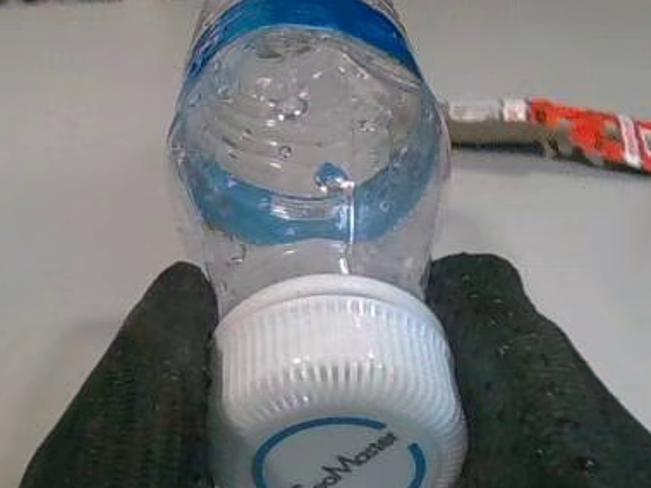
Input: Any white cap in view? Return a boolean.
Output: true
